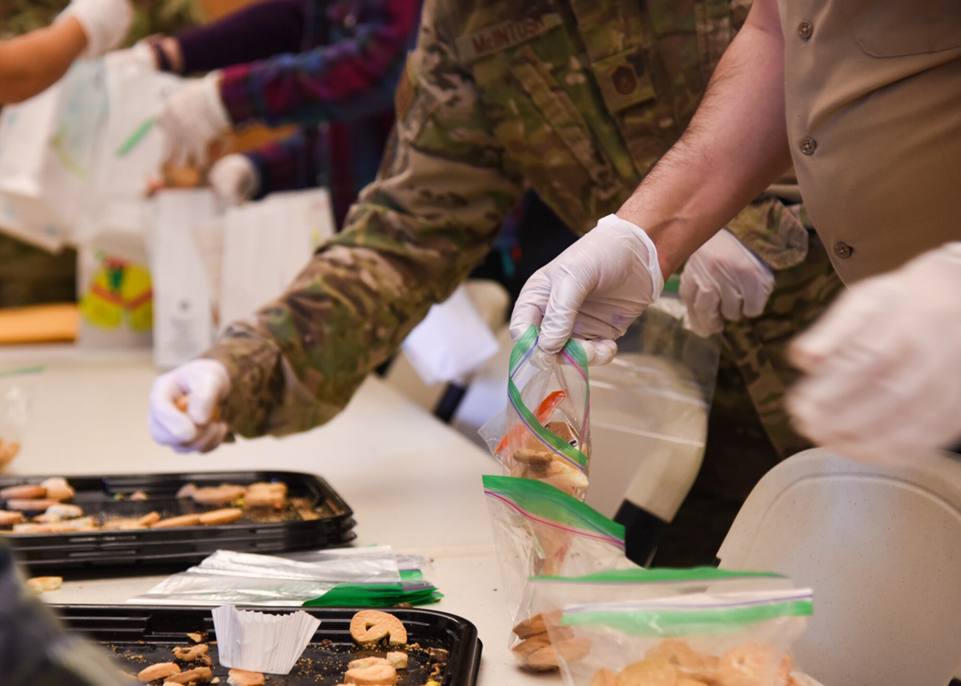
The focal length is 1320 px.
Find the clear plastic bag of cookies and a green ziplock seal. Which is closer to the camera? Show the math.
Clear plastic bag of cookies: pixel (545, 552), depth ≈ 90.4 cm
Green ziplock seal: pixel (687, 619), depth ≈ 79.6 cm
Depths: 79.6 < 90.4
Closer: green ziplock seal
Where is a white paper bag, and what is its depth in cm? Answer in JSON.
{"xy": [180, 278], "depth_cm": 218.5}
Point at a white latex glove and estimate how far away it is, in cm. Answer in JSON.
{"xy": [591, 289], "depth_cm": 100.4}
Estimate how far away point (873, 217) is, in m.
0.96
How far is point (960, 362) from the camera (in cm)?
75.5
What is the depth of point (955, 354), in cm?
75.5
